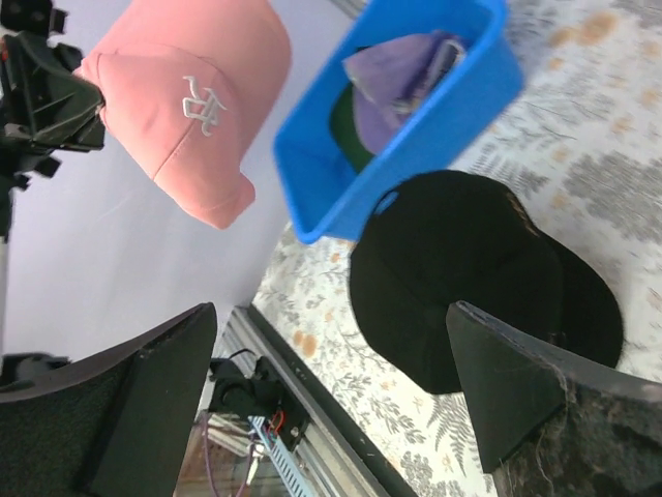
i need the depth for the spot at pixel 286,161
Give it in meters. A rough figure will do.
0.75 m
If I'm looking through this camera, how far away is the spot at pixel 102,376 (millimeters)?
81 mm
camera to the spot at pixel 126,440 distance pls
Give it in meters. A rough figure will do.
0.09 m
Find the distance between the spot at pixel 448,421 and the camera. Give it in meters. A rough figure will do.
0.48 m
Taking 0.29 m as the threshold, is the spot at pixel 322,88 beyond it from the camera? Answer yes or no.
yes
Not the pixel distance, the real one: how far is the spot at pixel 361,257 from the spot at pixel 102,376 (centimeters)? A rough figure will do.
25 cm
